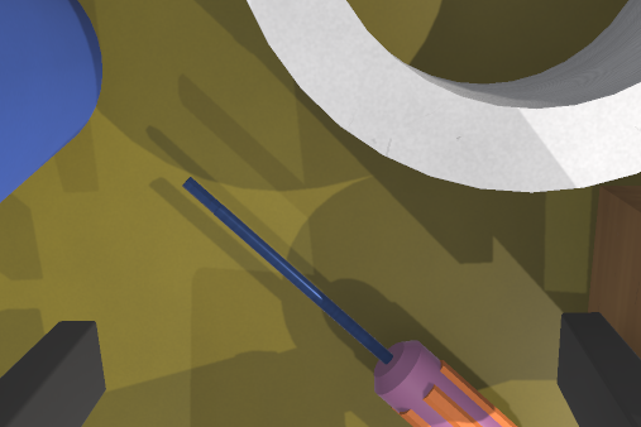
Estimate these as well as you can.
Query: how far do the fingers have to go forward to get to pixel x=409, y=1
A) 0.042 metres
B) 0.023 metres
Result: B)
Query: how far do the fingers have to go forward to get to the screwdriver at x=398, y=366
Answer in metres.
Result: 0.006 metres
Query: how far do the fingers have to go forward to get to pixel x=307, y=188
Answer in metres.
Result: 0.022 metres
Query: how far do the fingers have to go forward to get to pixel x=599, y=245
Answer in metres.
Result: 0.017 metres
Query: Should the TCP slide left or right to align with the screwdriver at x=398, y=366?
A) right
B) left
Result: A)
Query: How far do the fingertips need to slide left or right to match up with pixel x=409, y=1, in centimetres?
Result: 1.9 centimetres right
